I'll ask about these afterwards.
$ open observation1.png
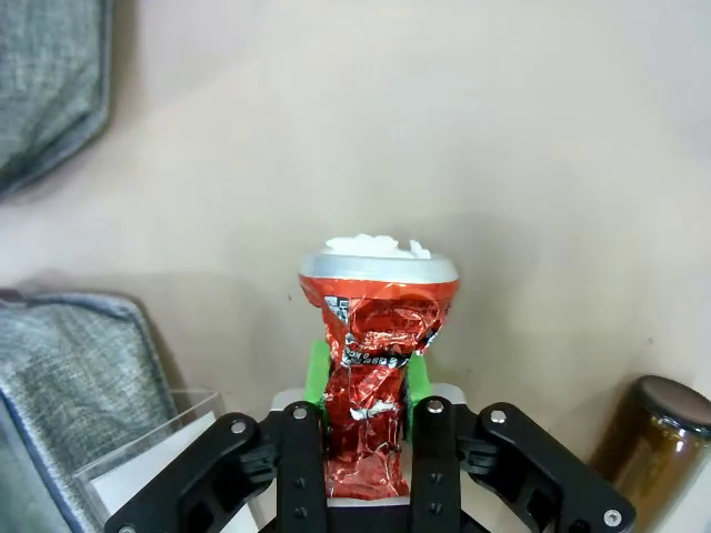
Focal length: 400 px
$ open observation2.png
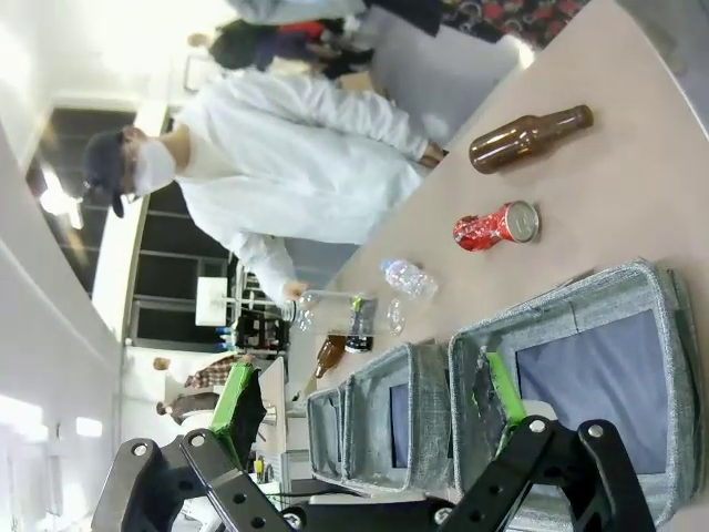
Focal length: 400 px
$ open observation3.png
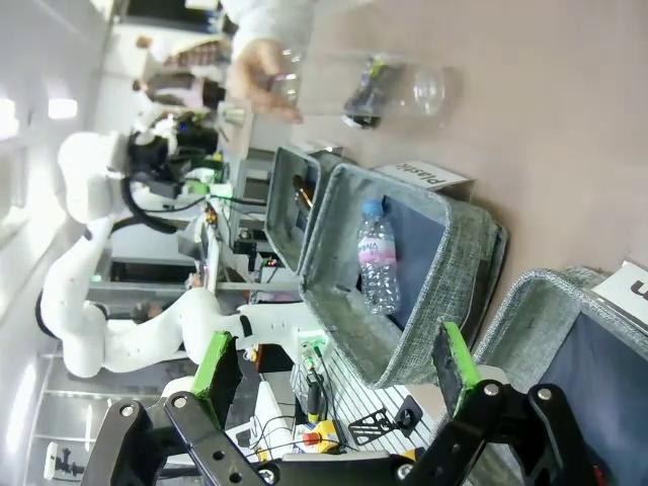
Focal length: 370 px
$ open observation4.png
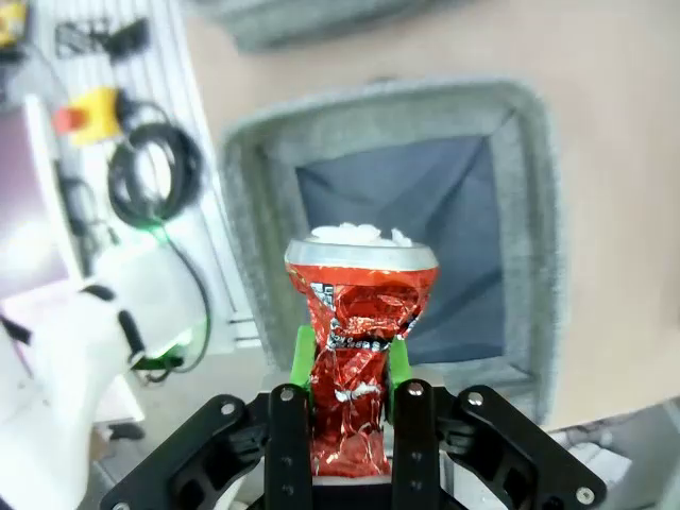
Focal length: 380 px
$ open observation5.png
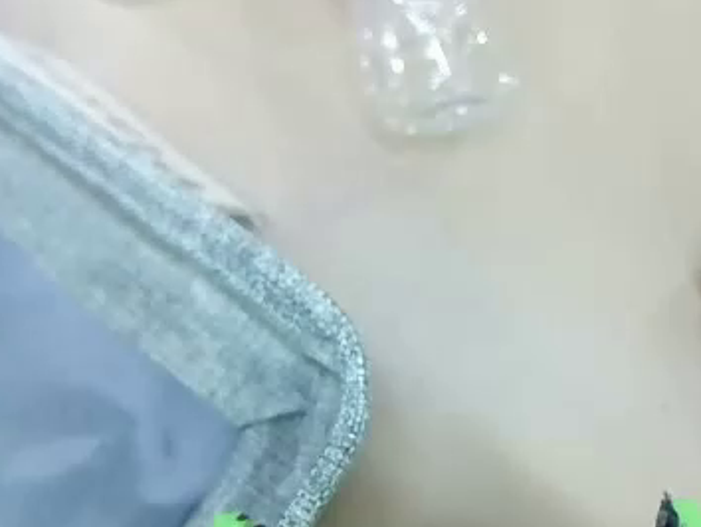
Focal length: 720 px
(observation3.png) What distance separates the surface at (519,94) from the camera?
34.4 centimeters
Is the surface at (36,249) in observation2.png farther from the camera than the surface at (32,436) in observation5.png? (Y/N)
Y
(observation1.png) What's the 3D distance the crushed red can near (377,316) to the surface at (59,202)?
18.6 centimeters
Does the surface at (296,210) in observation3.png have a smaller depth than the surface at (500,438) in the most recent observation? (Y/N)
N
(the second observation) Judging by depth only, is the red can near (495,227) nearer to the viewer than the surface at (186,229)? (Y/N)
Y
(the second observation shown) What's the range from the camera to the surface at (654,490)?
26.2 centimeters
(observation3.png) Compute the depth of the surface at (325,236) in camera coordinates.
60.1 centimeters
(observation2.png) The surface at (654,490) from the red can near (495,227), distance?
34.9 centimeters
